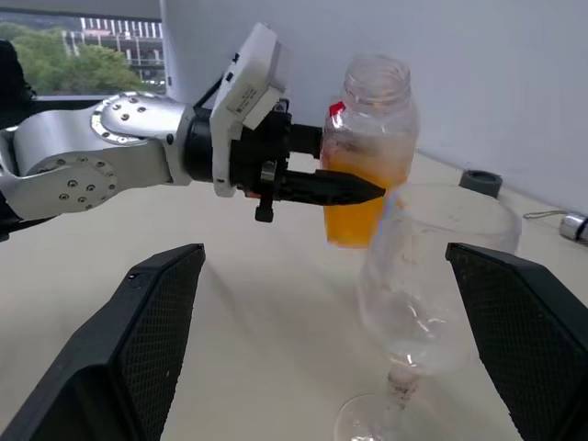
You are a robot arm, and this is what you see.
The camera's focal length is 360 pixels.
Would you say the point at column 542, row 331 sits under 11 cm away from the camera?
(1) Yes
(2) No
1
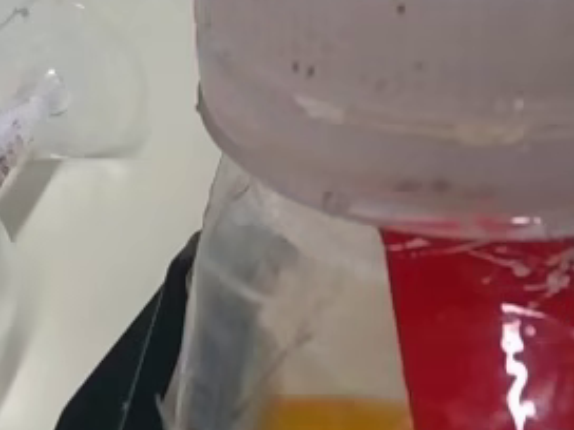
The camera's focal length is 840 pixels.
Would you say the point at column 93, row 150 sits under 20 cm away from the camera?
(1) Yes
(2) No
2
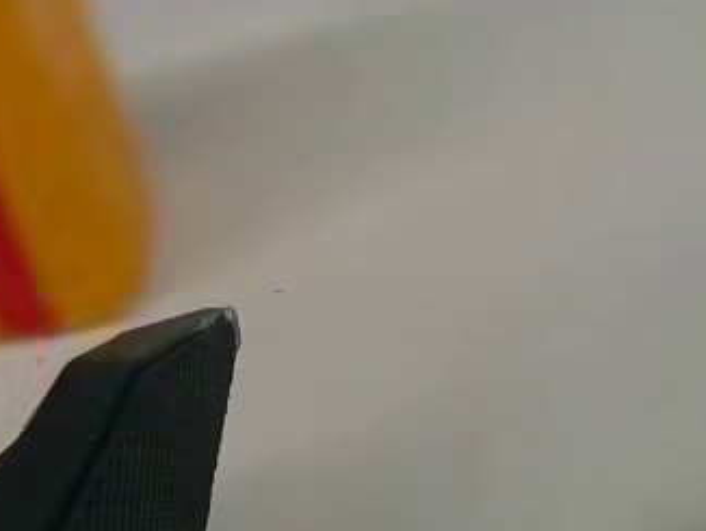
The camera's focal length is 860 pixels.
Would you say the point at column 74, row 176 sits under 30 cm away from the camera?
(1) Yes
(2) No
1
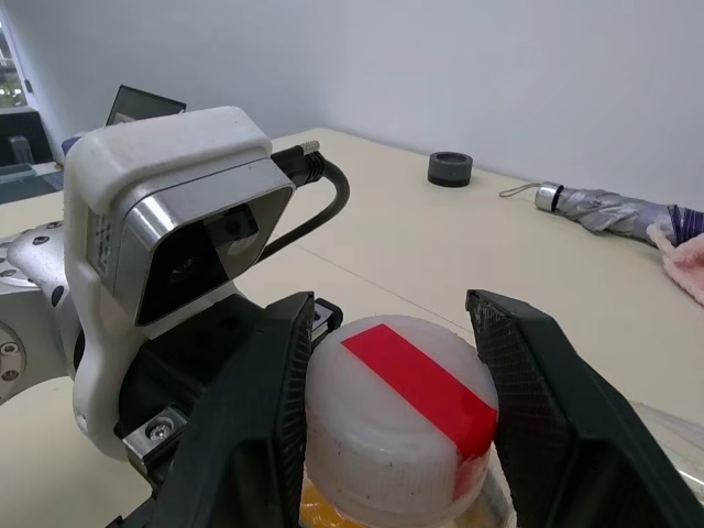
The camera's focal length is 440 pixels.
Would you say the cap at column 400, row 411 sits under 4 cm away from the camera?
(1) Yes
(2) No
2
